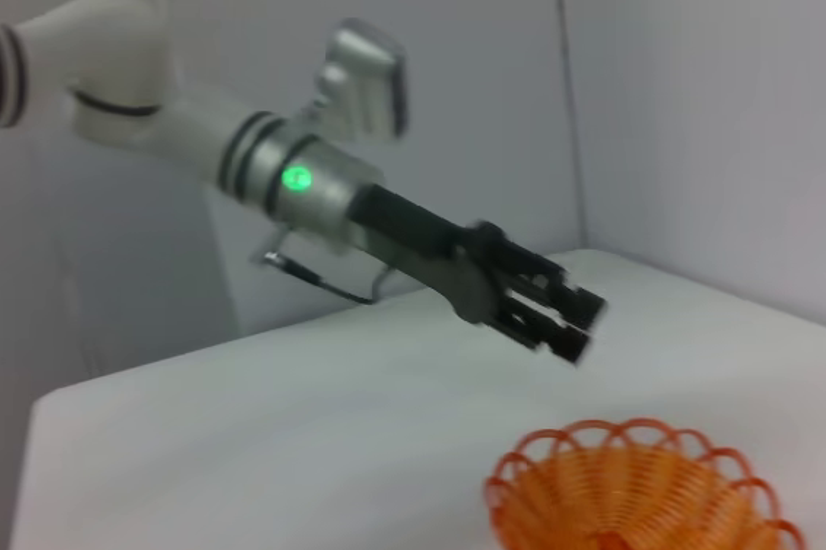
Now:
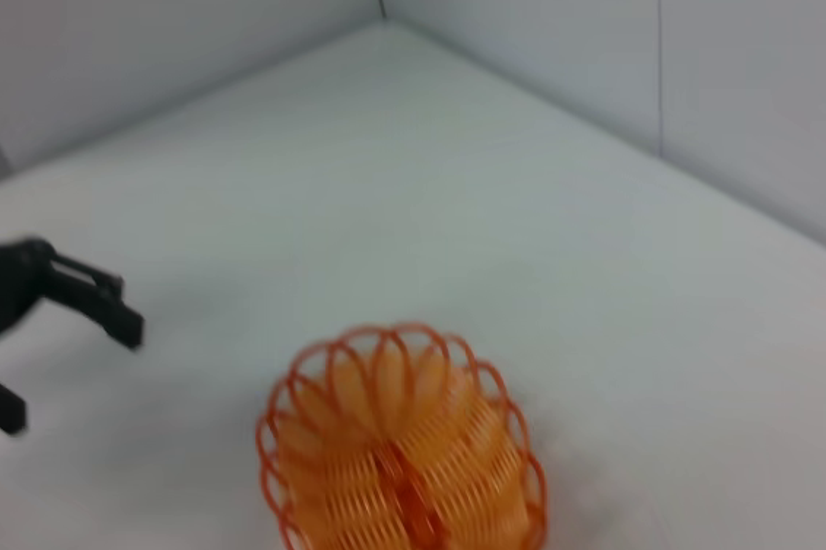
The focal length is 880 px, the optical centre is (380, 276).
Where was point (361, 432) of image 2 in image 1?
[583, 522]
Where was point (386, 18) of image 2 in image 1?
[586, 247]
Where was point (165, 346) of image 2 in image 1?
[377, 456]
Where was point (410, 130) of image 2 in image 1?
[616, 319]
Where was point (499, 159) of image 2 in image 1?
[710, 341]
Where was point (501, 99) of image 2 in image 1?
[707, 301]
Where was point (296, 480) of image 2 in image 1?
[521, 543]
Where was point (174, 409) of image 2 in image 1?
[385, 501]
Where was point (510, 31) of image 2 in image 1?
[717, 240]
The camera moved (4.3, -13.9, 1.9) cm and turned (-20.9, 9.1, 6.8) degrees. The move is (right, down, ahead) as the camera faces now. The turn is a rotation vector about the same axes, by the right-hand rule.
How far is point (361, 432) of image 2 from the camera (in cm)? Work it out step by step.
Same point in image 1: (583, 522)
Lens distortion: small
Without the rotation = (583, 522) rotated by (20.9, -9.1, -6.8) degrees = (442, 177)
Shift in y = 177 - 432 = -255 px
Pixels from centre = 177 - 276 = -99 px
Depth = (focal length * move down - pixels from centre * move ahead) / shift = (880 * (-13.9) - (-99) * 1.9) / (-255) = (-12232 - (-188.1)) / (-255) = -12043.9 / (-255) = 47.2 cm
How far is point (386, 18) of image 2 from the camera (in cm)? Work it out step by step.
Same point in image 1: (586, 247)
Lens distortion: small
Without the rotation = (586, 247) rotated by (20.9, -9.1, -6.8) degrees = (428, -107)
Shift in y = -107 - 18 = -125 px
Pixels from centre = -107 - 276 = -383 px
Depth = (focal length * move down - pixels from centre * move ahead) / shift = (880 * (-13.9) - (-383) * 1.9) / (-125) = (-12232 - (-727.7)) / (-125) = -11504.3 / (-125) = 92.0 cm
